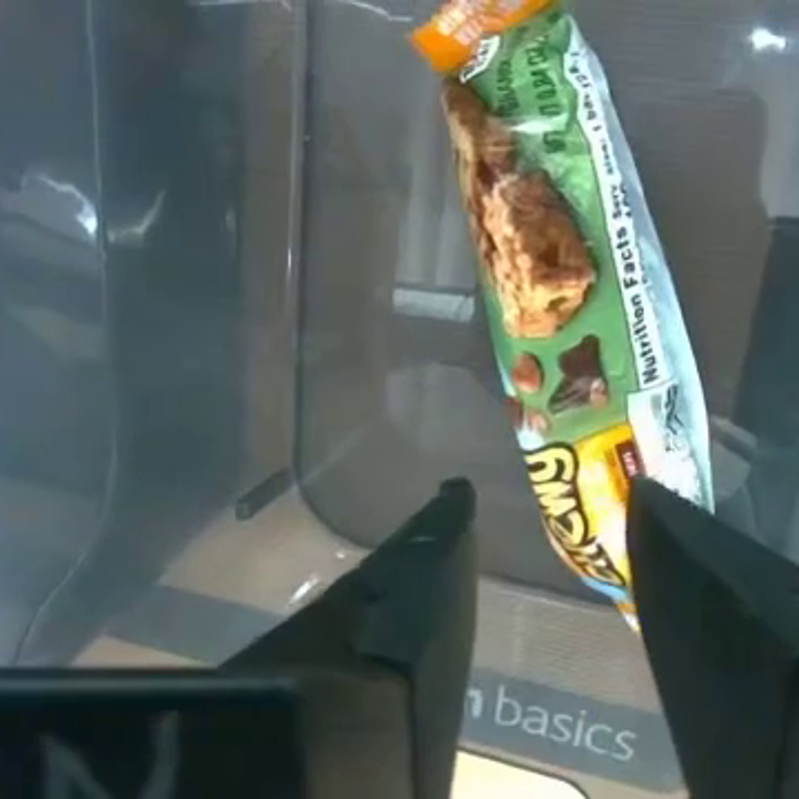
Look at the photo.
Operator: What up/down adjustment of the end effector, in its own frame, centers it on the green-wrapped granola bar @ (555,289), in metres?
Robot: Go 0.028 m up.
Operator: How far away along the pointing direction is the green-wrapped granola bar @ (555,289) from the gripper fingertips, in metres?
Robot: Close to 0.032 m.
